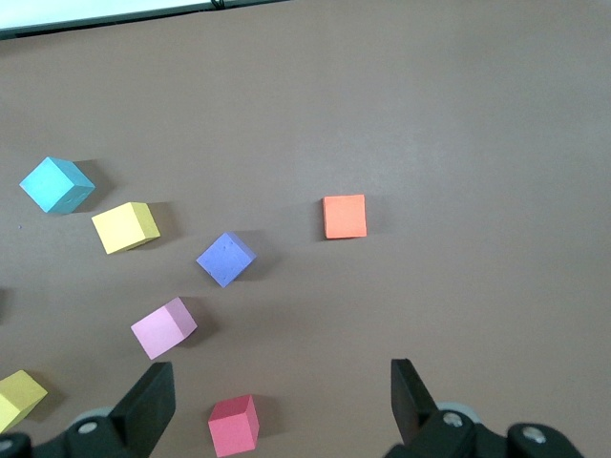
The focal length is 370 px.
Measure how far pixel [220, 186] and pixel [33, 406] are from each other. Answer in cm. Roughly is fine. 48
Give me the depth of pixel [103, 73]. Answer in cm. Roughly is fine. 59
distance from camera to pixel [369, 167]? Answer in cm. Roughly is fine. 60
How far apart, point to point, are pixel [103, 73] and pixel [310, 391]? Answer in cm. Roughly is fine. 62
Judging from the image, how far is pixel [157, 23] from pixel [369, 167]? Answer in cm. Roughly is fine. 41
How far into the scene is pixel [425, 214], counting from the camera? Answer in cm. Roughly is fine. 60
